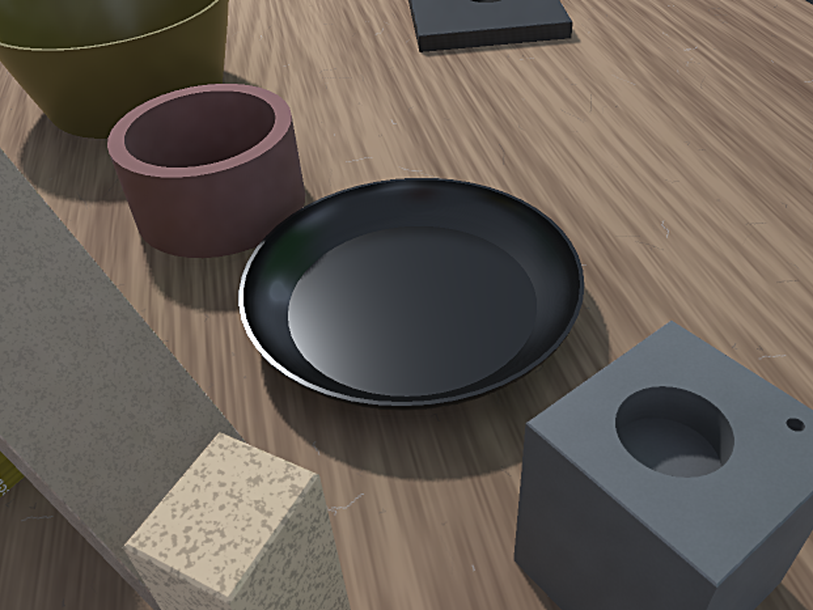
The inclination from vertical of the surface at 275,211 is 0°.
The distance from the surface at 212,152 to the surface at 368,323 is 17 cm.
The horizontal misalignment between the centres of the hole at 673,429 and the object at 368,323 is 15 cm.
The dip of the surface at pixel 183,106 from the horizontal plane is 90°.
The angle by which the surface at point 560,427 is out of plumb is 90°.
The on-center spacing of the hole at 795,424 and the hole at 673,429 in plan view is 3 cm.
